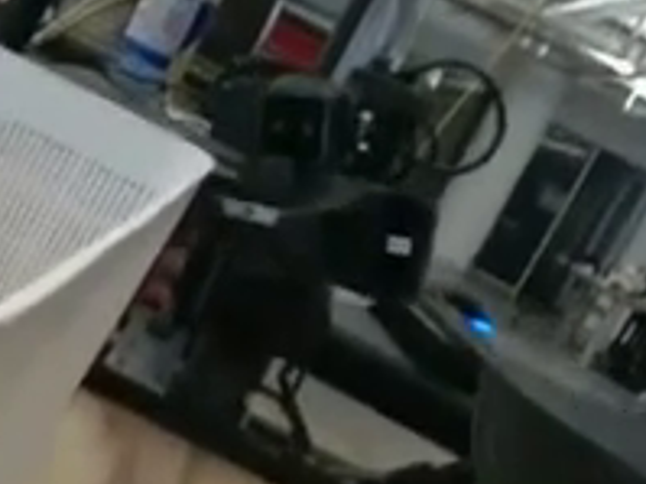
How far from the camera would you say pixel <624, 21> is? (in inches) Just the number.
206.1
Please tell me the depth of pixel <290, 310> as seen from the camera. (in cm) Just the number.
80.8
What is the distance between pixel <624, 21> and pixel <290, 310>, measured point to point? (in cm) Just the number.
476.5
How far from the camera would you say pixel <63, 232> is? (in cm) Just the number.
45.1
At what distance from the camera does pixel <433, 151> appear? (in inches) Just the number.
26.0
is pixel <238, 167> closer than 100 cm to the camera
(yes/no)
yes
